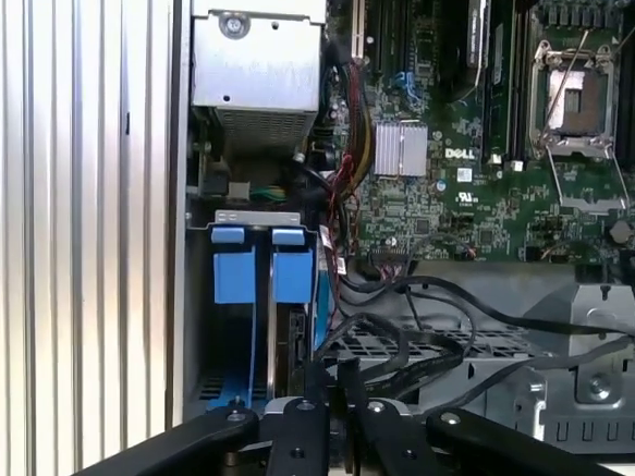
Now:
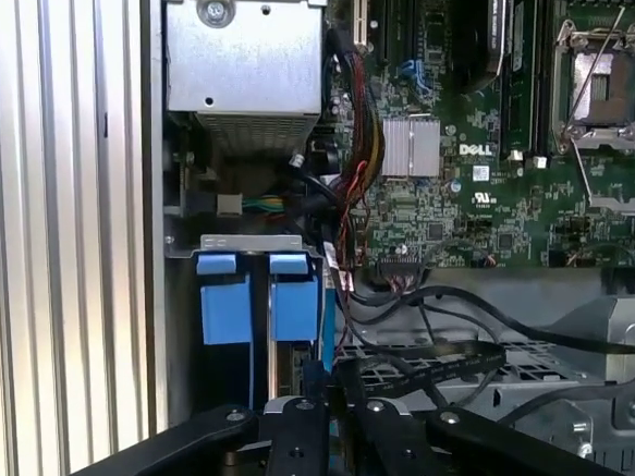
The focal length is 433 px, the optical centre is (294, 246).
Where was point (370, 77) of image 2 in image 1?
[365, 86]
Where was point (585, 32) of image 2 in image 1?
[559, 51]
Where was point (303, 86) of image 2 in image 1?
[304, 89]
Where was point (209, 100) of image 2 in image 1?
[227, 98]
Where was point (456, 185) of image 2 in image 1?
[442, 185]
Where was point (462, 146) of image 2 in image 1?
[447, 150]
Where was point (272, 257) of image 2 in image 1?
[275, 231]
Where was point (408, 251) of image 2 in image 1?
[398, 243]
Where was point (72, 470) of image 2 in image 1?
[85, 436]
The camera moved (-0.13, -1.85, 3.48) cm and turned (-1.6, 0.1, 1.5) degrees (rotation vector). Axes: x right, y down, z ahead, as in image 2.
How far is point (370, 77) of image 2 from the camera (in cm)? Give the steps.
In image 1: (365, 86)
Lens distortion: small
Without the rotation = (365, 86) rotated by (1.6, -0.1, -1.5) degrees = (361, 70)
Shift in x = 361 - 370 = -9 px, too small to triangulate
Estimated depth: about 31.9 cm
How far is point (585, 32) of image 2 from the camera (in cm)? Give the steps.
In image 1: (559, 51)
Lens distortion: small
Without the rotation = (559, 51) rotated by (1.6, -0.1, -1.5) degrees = (556, 29)
Shift in x = 556 - 585 = -29 px
Pixels from centre = 556 - 294 = 262 px
Depth = (focal length * move right - pixels from centre * move ahead) / shift = (433 * (-0.13) - 262 * 3.48) / (-29) = (-56.29 - 911.76) / (-29) = -968.05 / (-29) = 33.4 cm
